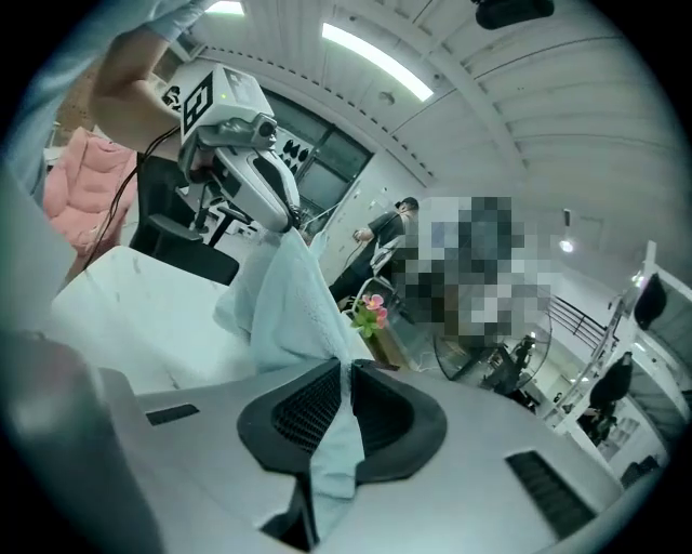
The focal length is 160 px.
- What is the distance between the camera and the spot at pixel (455, 175)? Round it.
- About 2.2 metres.
- Which is closer to the camera if you compare the spot at pixel (315, 222) and the spot at pixel (241, 229)?
- The spot at pixel (241, 229).
- Distance of the spot at pixel (455, 175) relative to the spot at pixel (315, 222)? Round it.
- About 2.7 metres.
- distance from camera to the spot at pixel (345, 265)? Round it.
- About 2.8 metres.
- From the camera's point of view, is the spot at pixel (327, 201) more than 1 metre away? Yes or no?
- Yes.
- Estimate the distance that separates the spot at pixel (327, 201) and the spot at pixel (357, 181). Round it.
- About 0.7 metres.
- Is distance camera to the spot at pixel (357, 181) smaller than 3.5 metres? Yes or no?
- Yes.
